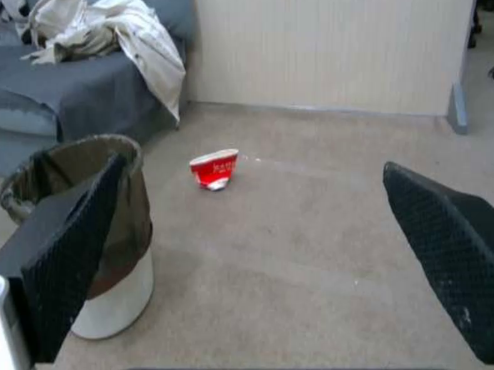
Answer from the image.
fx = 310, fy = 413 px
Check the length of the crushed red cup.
I make the crushed red cup about 5.1 in.
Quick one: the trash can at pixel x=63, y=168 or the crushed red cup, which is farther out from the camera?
I think the crushed red cup.
